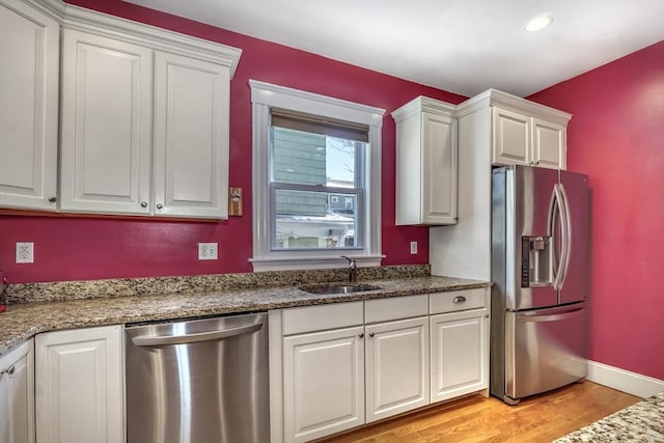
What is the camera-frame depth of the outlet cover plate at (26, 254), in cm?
185.4
